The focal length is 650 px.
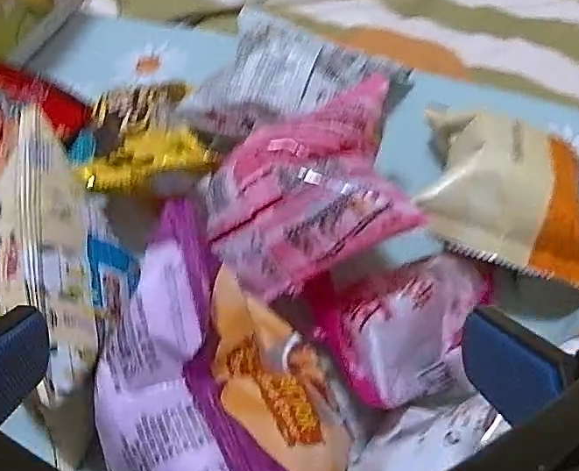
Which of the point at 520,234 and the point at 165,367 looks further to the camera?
the point at 520,234

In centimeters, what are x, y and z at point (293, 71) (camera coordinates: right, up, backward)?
(0.3, 8.7, -33.8)

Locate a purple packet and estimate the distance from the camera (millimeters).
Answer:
(172, 381), 199 millimeters

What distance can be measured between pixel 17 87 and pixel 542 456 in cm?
36.3

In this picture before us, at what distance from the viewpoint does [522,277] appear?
32.3 cm

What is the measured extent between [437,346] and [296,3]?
1.988ft

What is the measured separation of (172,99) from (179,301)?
0.17 m

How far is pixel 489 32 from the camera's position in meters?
0.73

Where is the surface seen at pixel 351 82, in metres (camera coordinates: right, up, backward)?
(0.033, 0.080, -0.337)

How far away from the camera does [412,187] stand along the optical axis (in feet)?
1.19

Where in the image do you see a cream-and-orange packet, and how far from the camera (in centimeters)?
(514, 189), 28.7 centimeters

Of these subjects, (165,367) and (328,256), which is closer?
(165,367)

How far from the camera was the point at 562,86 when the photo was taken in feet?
2.19

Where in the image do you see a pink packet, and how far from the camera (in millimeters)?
(303, 189), 277 millimeters

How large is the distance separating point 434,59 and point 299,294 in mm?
505

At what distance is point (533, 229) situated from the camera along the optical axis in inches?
11.30

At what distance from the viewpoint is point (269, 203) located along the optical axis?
0.922ft

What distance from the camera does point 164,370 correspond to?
0.20 m

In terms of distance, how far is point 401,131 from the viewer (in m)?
0.39

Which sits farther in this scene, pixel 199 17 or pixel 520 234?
pixel 199 17
